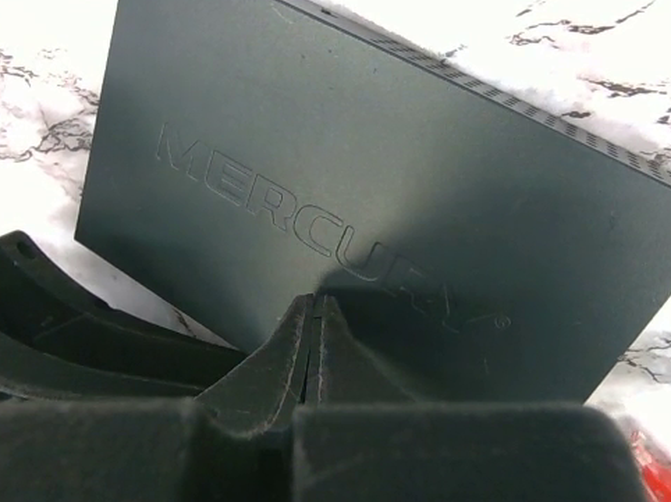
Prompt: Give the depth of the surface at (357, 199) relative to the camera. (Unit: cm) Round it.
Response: ~14 centimeters

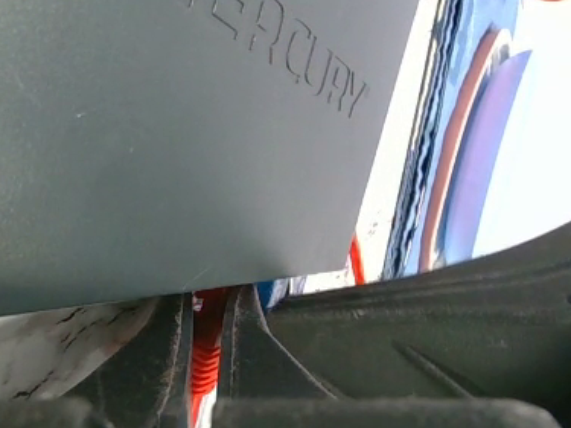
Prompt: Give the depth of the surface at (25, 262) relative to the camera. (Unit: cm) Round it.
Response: ~7 centimeters

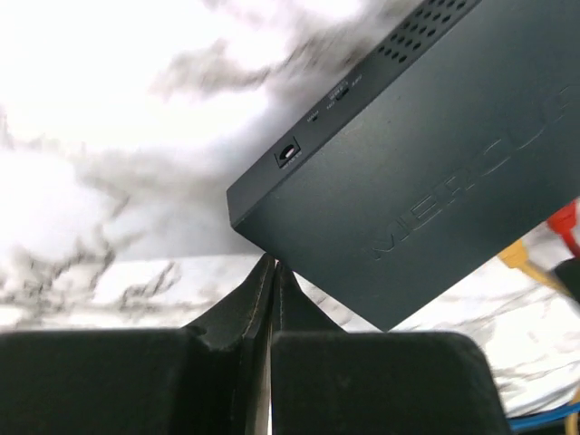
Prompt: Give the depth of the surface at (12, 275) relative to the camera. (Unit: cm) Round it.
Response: ~14 centimeters

